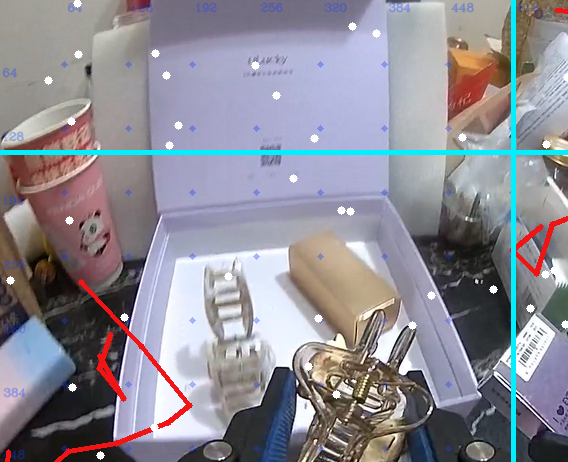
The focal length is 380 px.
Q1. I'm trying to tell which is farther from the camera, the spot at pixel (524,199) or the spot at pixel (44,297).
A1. The spot at pixel (44,297)

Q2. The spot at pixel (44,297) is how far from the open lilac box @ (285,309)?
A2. 27.6 centimeters

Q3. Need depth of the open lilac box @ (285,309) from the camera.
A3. 32.6 centimeters

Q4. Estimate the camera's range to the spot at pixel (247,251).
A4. 38.9 centimeters

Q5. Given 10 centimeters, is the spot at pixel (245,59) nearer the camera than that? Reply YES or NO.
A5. NO

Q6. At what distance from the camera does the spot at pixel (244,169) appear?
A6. 35.0 centimeters

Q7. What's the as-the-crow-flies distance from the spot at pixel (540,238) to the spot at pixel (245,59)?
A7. 31.5 centimeters

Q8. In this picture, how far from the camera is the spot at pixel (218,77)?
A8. 32.8 centimeters

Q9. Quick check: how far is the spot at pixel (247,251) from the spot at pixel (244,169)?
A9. 8.8 centimeters

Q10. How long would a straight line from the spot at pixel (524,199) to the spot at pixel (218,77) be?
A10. 31.2 centimeters

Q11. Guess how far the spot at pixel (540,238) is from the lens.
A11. 28.4 centimeters

